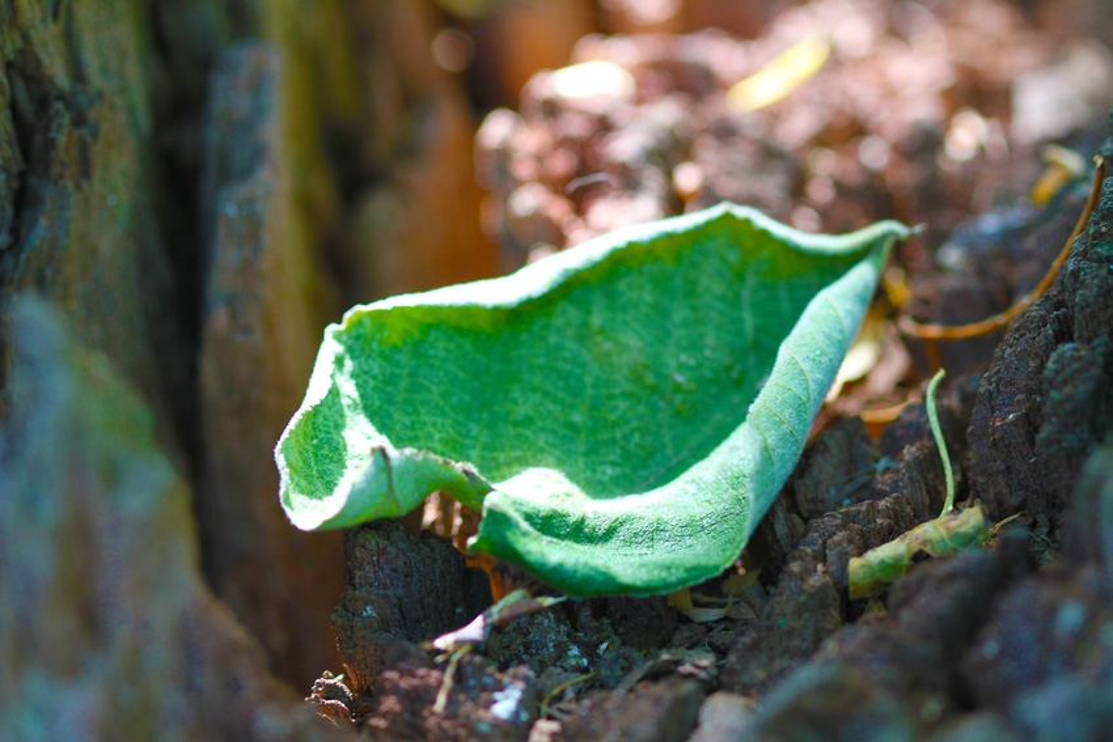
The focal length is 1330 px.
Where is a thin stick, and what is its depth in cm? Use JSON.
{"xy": [1020, 304], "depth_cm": 13.0}
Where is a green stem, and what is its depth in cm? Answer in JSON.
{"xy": [939, 440], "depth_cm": 11.3}
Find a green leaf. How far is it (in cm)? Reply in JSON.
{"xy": [591, 398], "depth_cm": 11.7}
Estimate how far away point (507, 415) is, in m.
0.114
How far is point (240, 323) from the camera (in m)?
0.144
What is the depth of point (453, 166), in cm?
18.4
